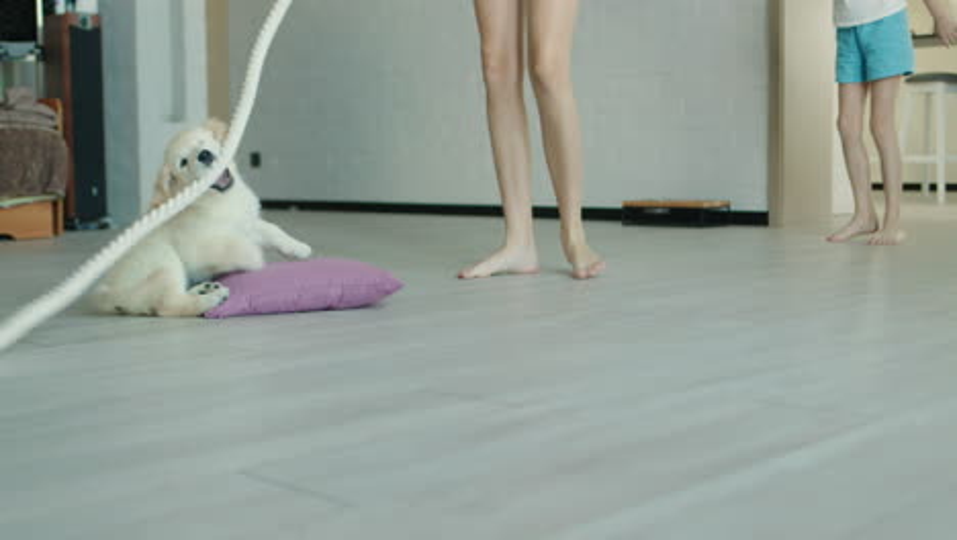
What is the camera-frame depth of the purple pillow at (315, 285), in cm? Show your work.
Edges: (227, 295), (402, 283)
True size across the view ≈ 32.7 cm
Size in the image = √((402 - 227)² + (295 - 283)²) = 175 px
Focal length ≈ 1130 px
Distance = focal length · true size / size in the image = 1130 · 32.7 / 175 = 211.1 cm
